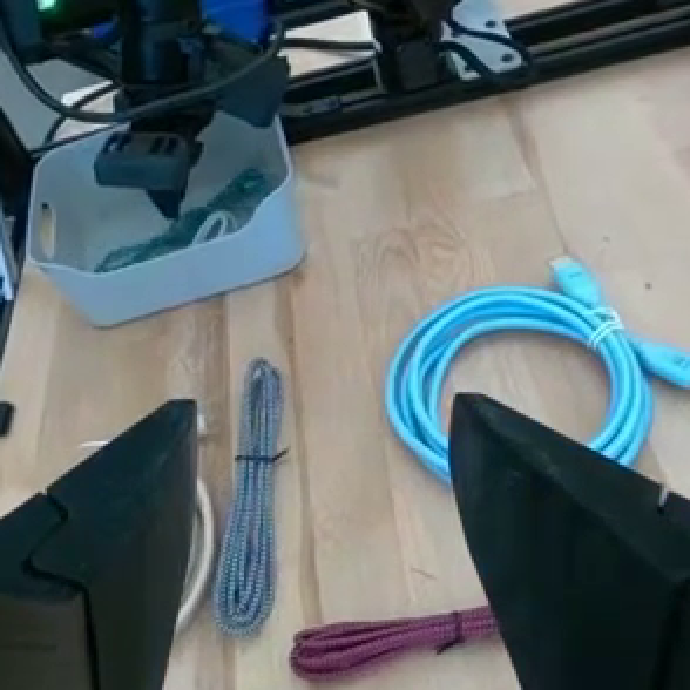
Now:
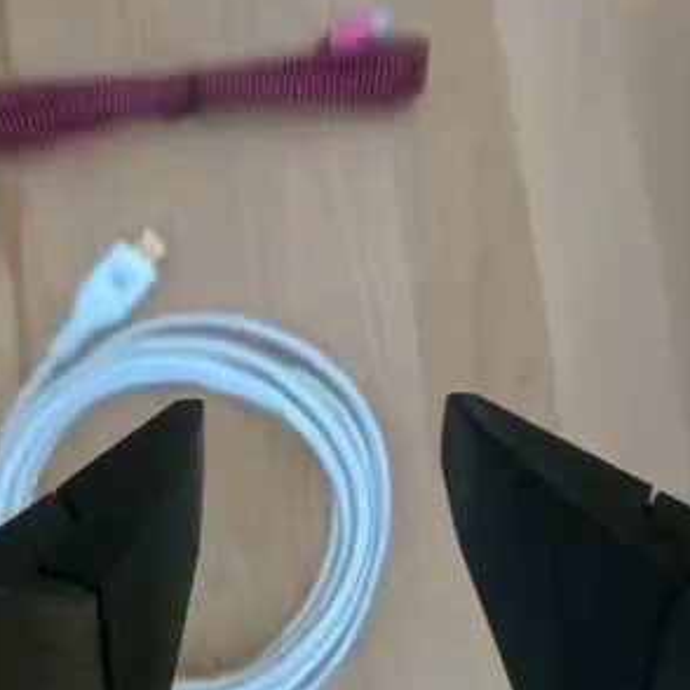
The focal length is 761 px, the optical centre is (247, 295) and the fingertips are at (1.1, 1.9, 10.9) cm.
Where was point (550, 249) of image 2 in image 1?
out of view
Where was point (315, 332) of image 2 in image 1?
out of view
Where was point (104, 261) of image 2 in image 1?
out of view
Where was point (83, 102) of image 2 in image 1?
[374, 642]
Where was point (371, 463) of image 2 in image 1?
out of view
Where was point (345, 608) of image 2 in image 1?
out of view
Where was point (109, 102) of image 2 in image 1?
[394, 640]
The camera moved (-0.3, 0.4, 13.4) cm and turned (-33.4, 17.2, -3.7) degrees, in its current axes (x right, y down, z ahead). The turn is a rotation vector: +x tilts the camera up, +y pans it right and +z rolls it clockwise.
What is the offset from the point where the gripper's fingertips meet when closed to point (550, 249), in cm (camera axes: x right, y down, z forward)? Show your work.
Same point in image 1: out of view, so can't triangulate
Depth ≈ 27.9 cm
Right of the camera = (x - centre x) * depth / focal length = (550 - 247) * 27.9 / 761 = 11.1 cm
Down from the camera = (y - centre y) * depth / focal length = (249 - 295) * 27.9 / 761 = -1.7 cm
From the fingertips = (right, down, depth) - fingertips = (11.1, -1.7, 27.9) - (1.1, 1.9, 10.9) = (10.0, -3.6, 17.0) cm
Would the fingertips close on that exact spot? no
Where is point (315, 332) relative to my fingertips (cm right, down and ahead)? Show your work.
Same point in image 1: out of view, so can't triangulate
Depth ≈ 27.3 cm
Right of the camera = (x - centre x) * depth / focal length = (315 - 247) * 27.3 / 761 = 2.4 cm
Down from the camera = (y - centre y) * depth / focal length = (332 - 295) * 27.3 / 761 = 1.3 cm
From the fingertips = (right, down, depth) - fingertips = (2.4, 1.3, 27.3) - (1.1, 1.9, 10.9) = (1.3, -0.6, 16.4) cm
Would the fingertips close on that exact spot? no
